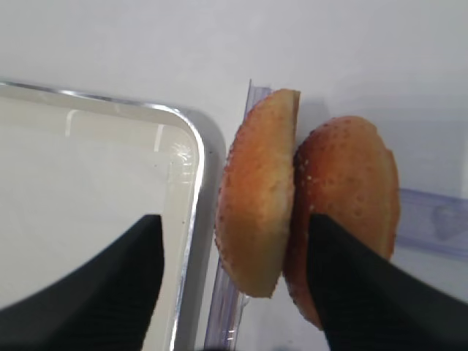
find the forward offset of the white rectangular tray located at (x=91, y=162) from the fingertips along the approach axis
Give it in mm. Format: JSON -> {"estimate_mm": 122}
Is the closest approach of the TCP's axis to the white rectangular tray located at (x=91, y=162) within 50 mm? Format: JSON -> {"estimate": false}
